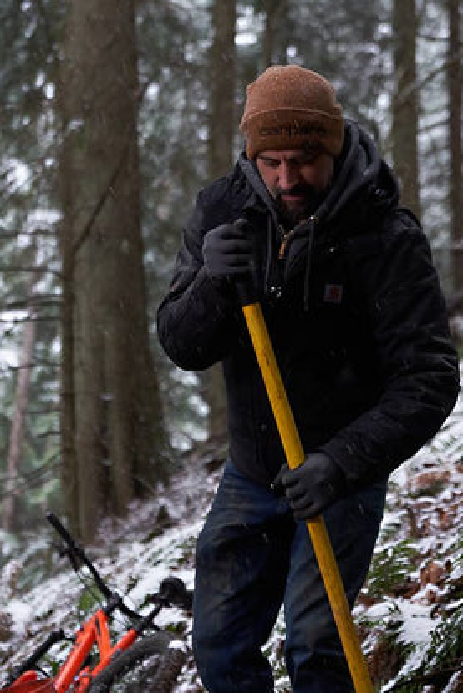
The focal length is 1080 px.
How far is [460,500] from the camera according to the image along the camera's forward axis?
5.90 meters

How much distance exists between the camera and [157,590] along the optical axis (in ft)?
21.3

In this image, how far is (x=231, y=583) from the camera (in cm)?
355

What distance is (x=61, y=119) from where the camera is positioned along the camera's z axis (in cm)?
1039

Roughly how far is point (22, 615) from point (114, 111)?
4.97 meters

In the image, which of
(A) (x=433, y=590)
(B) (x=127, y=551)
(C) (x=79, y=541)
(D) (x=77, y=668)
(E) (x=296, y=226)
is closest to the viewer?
(E) (x=296, y=226)

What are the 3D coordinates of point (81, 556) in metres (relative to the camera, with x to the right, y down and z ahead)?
(-0.83, 1.17, 5.97)

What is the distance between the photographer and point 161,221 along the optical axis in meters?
14.8

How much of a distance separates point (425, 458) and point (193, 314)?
11.6 feet

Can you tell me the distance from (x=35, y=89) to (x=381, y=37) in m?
7.89

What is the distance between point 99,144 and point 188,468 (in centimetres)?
330

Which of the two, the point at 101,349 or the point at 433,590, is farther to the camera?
the point at 101,349

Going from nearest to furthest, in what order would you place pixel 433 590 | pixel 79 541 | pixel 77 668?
pixel 433 590, pixel 77 668, pixel 79 541

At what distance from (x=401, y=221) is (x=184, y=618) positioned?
148 inches

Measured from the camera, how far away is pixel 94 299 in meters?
10.5

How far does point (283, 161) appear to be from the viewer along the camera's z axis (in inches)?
131

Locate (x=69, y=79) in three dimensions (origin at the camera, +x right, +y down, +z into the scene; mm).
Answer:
(-1493, -2464, 10365)

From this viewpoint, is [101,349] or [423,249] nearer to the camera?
[423,249]

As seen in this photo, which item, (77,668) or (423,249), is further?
(77,668)

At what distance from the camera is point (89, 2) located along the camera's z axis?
1060 cm

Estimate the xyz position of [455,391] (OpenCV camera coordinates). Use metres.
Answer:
(0.70, 0.14, 3.36)

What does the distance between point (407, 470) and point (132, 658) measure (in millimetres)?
2015

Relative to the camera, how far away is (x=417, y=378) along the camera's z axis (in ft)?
10.8
